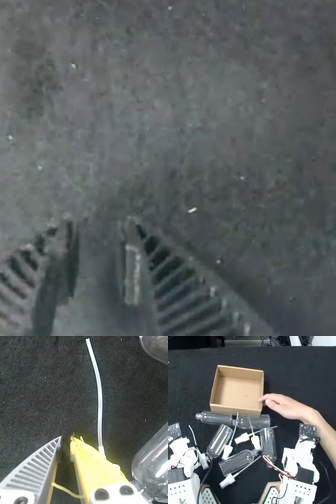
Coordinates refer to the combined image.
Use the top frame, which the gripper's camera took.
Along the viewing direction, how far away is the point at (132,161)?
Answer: approximately 14.8 centimetres
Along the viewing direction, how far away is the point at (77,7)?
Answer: approximately 14.7 centimetres
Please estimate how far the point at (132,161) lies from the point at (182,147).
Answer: approximately 1.4 centimetres
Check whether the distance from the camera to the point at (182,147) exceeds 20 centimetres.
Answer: nope
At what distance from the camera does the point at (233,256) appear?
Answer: approximately 14.7 centimetres
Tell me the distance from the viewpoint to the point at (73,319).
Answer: approximately 15.3 centimetres
